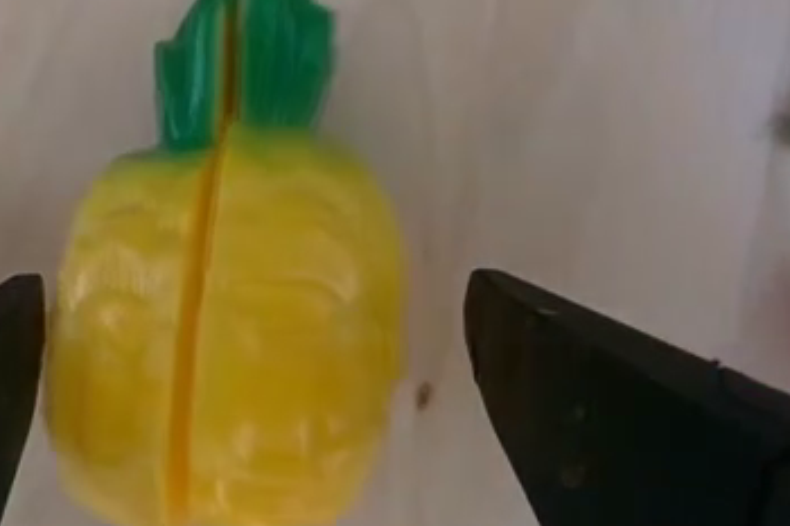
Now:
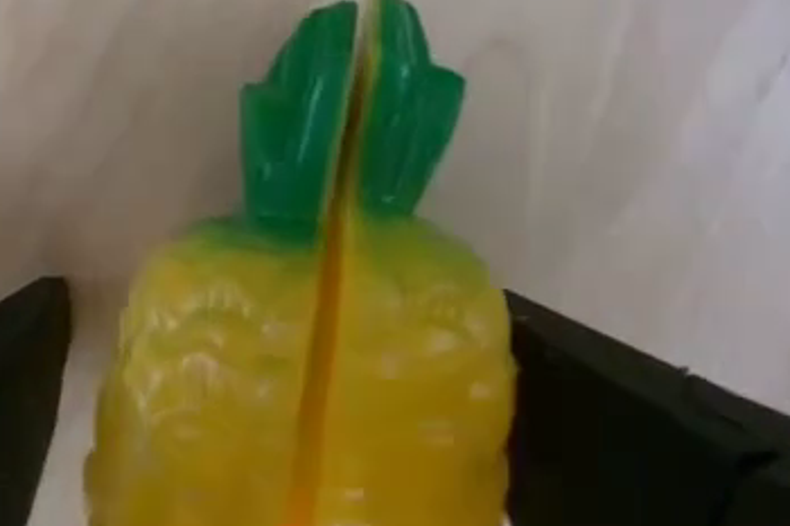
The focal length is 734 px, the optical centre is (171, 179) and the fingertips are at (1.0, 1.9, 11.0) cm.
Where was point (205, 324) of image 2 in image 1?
[118, 222]
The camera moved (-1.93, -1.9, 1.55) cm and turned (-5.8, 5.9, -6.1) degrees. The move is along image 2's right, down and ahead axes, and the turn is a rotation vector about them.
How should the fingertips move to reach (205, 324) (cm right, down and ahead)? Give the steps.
Same point in image 1: (118, 222)
Lens distortion: small
Corrected for the turn = (118, 222) rotated by (5.8, -5.9, 6.1) degrees = (41, 138)
Shift in y = 138 - 324 = -186 px
Pixels from centre = 138 - 179 = -41 px
Depth = (focal length × move down - pixels from centre × move ahead) / shift = (734 × (-1.9) - (-41) × 1.55) / (-186) = (-1394.6 - (-63.55)) / (-186) = -1331.05 / (-186) = 7.2 cm
Right of the camera = (x - centre x) × depth / focal length = (205 - 171) × 7.2 / 734 = 0.3 cm
Down from the camera = (y - centre y) × depth / focal length = (324 - 179) × 7.2 / 734 = 1.4 cm
Offset = (right, down, depth) - fingertips = (0.3, 1.4, 7.2) - (1.0, 1.9, 11.0) = (-0.7, -0.5, -3.8) cm
Would the fingertips close on that exact spot? maybe
